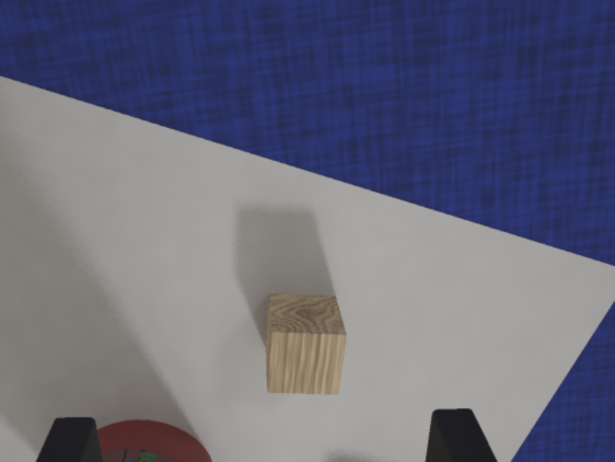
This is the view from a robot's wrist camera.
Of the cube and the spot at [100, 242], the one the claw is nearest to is the cube.
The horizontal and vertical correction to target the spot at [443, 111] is 5.9 cm right and 4.8 cm up.
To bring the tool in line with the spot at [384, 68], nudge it right.
